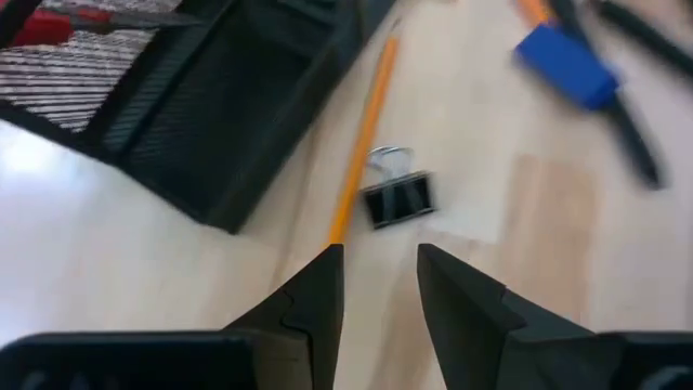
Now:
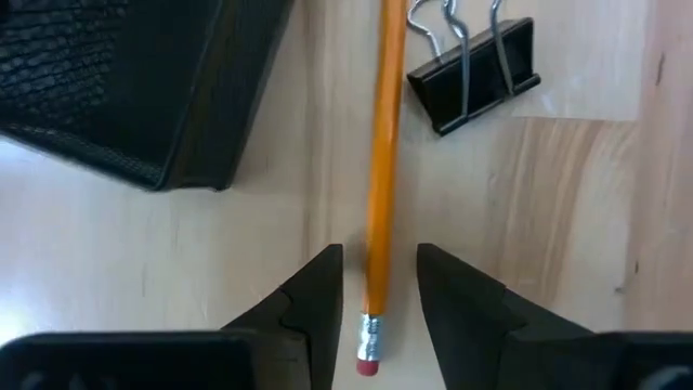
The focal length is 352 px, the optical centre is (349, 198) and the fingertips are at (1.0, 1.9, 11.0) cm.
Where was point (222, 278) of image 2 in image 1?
[215, 296]
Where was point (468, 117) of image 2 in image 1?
[391, 221]
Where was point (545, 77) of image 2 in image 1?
[443, 209]
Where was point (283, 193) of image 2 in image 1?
[268, 246]
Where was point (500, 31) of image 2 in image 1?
[415, 176]
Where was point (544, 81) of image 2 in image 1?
[440, 211]
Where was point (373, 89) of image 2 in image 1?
[338, 188]
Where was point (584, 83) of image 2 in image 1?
[466, 217]
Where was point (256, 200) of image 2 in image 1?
[250, 247]
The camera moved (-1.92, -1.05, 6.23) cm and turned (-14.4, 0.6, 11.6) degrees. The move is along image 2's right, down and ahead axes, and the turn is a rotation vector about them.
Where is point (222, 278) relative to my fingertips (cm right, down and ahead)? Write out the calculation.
In image 1: (215, 296)
Lens distortion: small
Without the rotation = (215, 296) rotated by (14.4, -0.6, -11.6) degrees = (230, 230)
Disparity in y = 230 - 278 = -48 px
Pixels from centre = 230 - 198 = 32 px
Depth = (focal length × move down - pixels from centre × move ahead) / disparity = (352 × (-1.05) - 32 × 6.23) / (-48) = (-369.6 - 199.36) / (-48) = -568.96 / (-48) = 11.9 cm
Right of the camera = (x - centre x) × depth / focal length = (222 - 349) × 11.9 / 352 = -4.3 cm
Down from the camera = (y - centre y) × depth / focal length = (278 - 198) × 11.9 / 352 = 2.7 cm
From the fingertips = (right, down, depth) - fingertips = (-4.3, 2.7, 11.9) - (1.0, 1.9, 11.0) = (-5.3, 0.8, 0.9) cm
Between the fingers? no
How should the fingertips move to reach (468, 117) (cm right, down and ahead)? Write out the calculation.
In image 1: (391, 221)
Lens distortion: small
Without the rotation = (391, 221) rotated by (14.4, -0.6, -11.6) degrees = (383, 124)
Disparity in x = 383 - 468 = -85 px
Pixels from centre = 383 - 349 = 34 px
Depth = (focal length × move right - pixels from centre × move ahead) / disparity = (352 × (-1.92) - 34 × 6.23) / (-85) = (-675.84 - 211.82) / (-85) = -887.66 / (-85) = 10.4 cm
Right of the camera = (x - centre x) × depth / focal length = (468 - 349) × 10.4 / 352 = 3.5 cm
Down from the camera = (y - centre y) × depth / focal length = (117 - 198) × 10.4 / 352 = -2.4 cm
From the fingertips = (right, down, depth) - fingertips = (3.5, -2.4, 10.4) - (1.0, 1.9, 11.0) = (2.5, -4.3, -0.6) cm
Between the fingers? no
